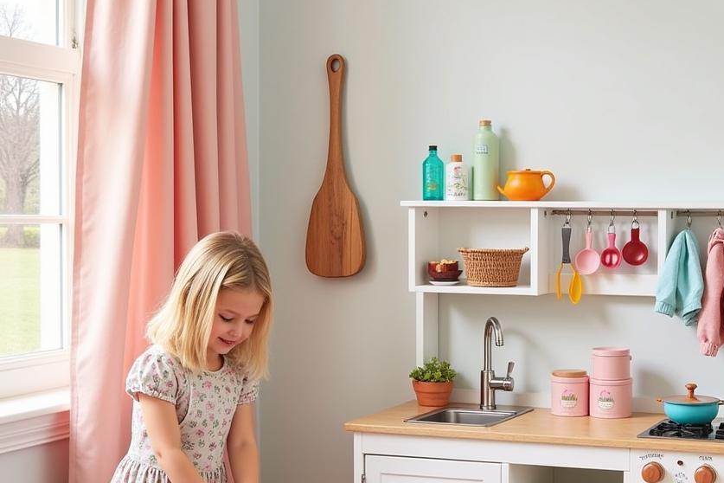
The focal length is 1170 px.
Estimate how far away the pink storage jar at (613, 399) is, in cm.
309.6
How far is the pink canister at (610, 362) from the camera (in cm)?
308.6
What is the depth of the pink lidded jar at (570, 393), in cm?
312.5
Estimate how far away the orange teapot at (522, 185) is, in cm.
318.4
